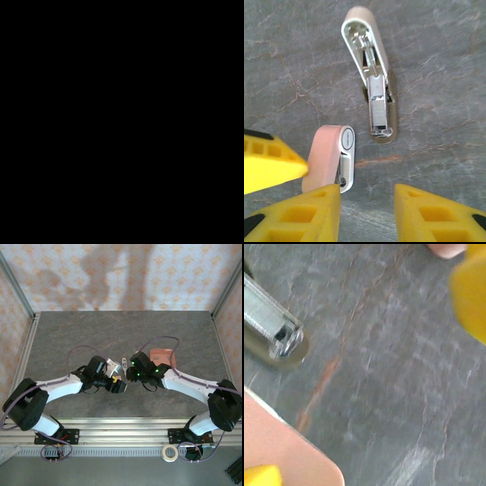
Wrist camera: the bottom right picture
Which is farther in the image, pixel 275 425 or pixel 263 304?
pixel 263 304

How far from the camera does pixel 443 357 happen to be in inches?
7.71

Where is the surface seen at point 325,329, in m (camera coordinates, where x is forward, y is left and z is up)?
(0.166, 0.021, 0.019)

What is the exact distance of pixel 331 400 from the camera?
15.7 centimetres

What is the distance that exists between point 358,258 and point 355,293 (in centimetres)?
2.5

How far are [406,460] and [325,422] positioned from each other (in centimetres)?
5.2

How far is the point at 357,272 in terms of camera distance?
0.18 m

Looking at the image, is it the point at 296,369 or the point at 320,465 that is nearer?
the point at 320,465

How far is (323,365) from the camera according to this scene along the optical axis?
0.526ft

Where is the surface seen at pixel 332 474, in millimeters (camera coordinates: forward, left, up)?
(99, 11, -37)

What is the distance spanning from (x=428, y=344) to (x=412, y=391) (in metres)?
0.04

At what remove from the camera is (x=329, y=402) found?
0.16m

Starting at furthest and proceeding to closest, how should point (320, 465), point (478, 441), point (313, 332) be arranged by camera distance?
point (478, 441), point (313, 332), point (320, 465)

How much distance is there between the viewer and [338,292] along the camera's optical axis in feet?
0.58

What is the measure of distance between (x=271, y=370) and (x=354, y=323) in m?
0.05

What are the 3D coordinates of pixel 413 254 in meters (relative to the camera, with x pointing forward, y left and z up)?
(0.208, -0.034, 0.077)

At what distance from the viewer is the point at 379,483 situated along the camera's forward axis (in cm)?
15.5

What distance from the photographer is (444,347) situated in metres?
0.20

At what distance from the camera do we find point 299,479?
98mm

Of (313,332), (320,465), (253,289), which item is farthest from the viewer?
(313,332)

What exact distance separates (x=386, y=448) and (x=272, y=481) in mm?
83

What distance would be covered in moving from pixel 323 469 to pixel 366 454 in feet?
0.20

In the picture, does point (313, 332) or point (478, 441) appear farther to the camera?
point (478, 441)
